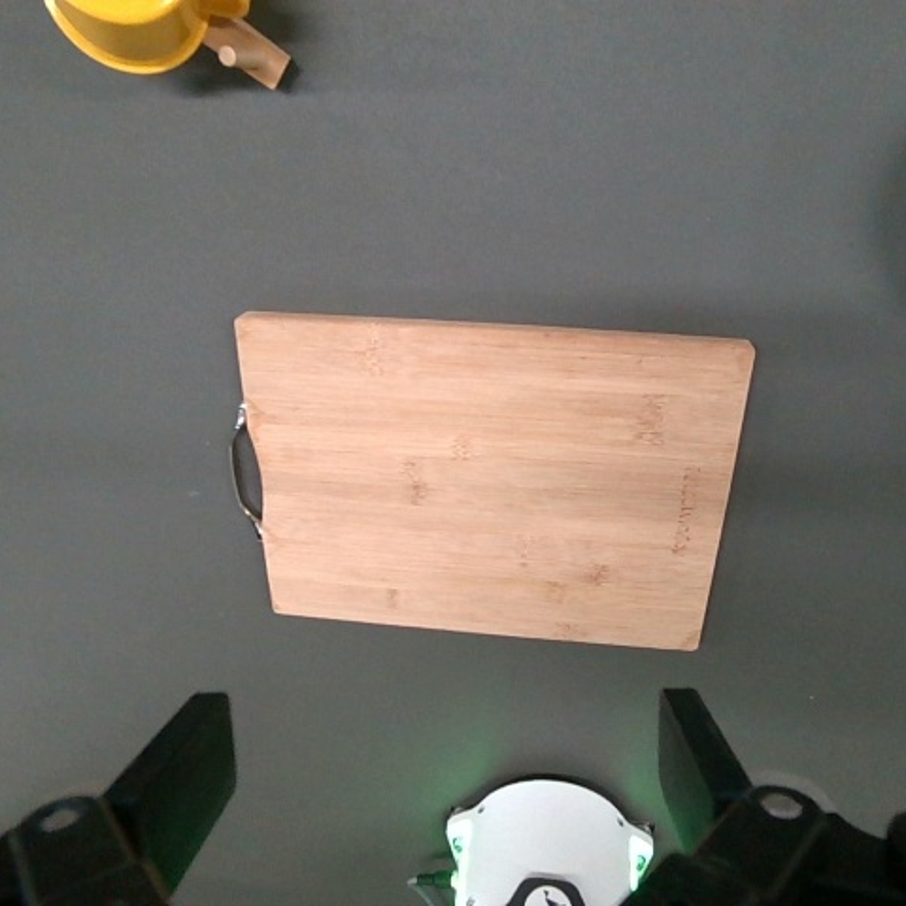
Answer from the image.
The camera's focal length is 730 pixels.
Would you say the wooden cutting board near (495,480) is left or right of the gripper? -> right
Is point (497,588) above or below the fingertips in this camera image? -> above
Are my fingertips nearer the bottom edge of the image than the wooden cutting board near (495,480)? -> yes
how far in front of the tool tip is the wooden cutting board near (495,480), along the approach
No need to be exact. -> 0.34 meters
